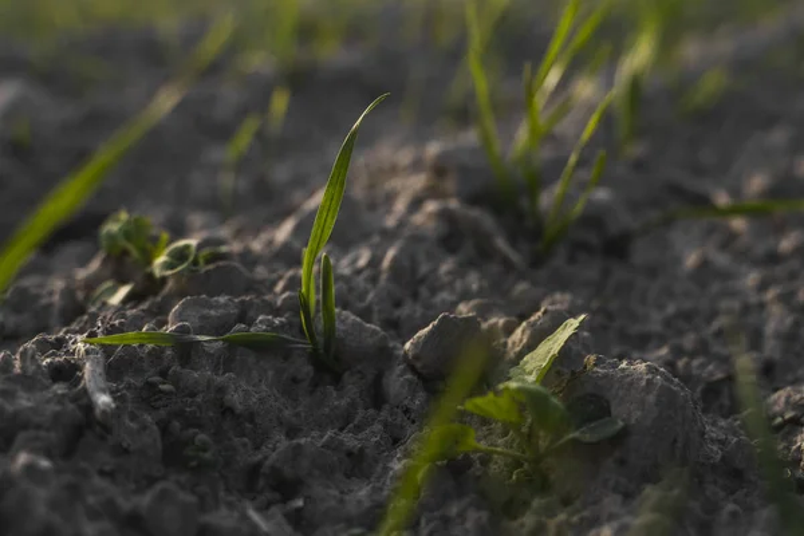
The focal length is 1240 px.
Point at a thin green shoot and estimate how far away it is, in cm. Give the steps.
Location: (326, 225)
Endpoints: (307, 338), (379, 97)
Apparent span = √((379 - 307)² + (338 - 97)²) = 252 px
Real span ≈ 7.2 cm
Depth = focal length × real span / apparent span = 1240 × 7.2 / 252 = 35.4 cm
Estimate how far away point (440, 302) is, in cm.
41.1
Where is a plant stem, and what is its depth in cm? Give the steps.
Location: (505, 453)
Endpoints: (477, 448), (532, 460)
Apparent span = √((532 - 477)² + (460 - 448)²) = 56 px
Real span ≈ 1.5 cm
Depth = focal length × real span / apparent span = 1240 × 1.5 / 56 = 33.2 cm
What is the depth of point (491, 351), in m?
0.372
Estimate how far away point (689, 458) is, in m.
0.333
